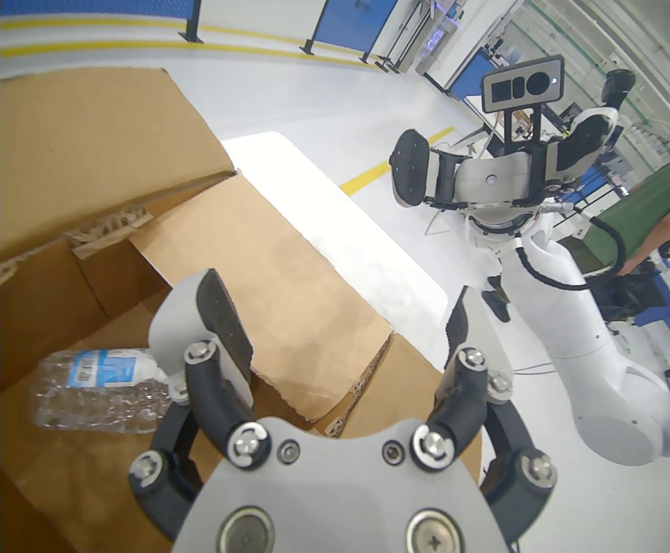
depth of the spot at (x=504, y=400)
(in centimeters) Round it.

8

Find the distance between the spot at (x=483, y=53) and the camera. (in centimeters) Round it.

391

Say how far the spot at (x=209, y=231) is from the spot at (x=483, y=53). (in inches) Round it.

229

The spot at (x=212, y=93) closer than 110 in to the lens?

Yes

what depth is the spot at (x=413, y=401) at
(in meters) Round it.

0.22

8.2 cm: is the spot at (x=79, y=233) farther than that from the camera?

Yes

